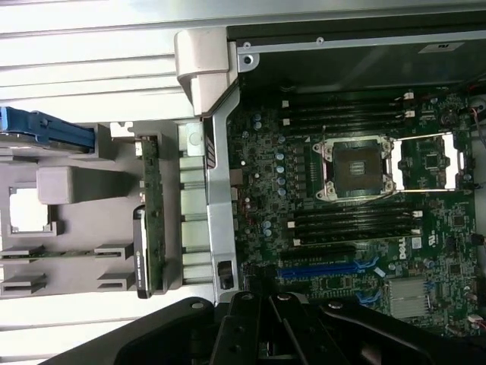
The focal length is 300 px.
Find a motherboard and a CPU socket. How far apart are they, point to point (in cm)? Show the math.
Motherboard: at (353, 182), depth ≈ 35.3 cm
CPU socket: at (357, 163), depth ≈ 35.3 cm
Gap across the image ≈ 2.4 cm
Depth gap = 35.3 - 35.3 = 0.0 cm
Total distance = √(gap across the image² + depth gap²) = √(2.4² + 0.0²) = 2.4 cm
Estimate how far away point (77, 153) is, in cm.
32.0
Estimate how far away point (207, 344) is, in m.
0.098
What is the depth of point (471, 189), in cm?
35.8
